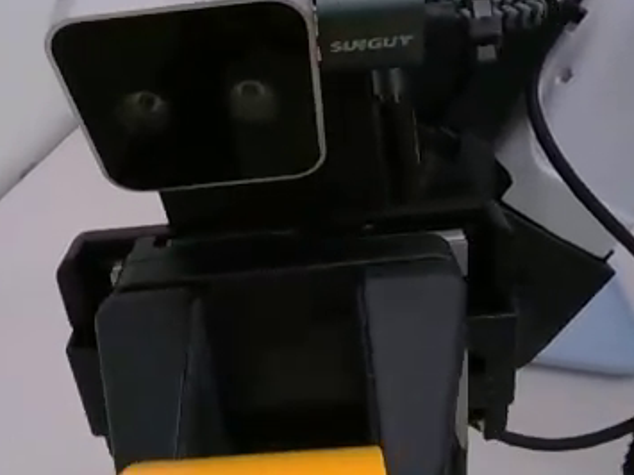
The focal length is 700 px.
viewer distance to the spot at [108, 459]:
16.1 inches
the spot at [367, 47] compared to the spot at [63, 452], nearer:
the spot at [367, 47]
extra camera distance the spot at [66, 234] compared to the spot at [66, 286]:
17.9 inches
measured depth of the spot at [220, 363]:
5.5 inches
est. distance the spot at [577, 381] to the spot at [108, 459]:
12.7 inches
the spot at [66, 234] → the spot at [63, 452] length:
9.8 inches
depth to the spot at [577, 381]:
20.0 inches
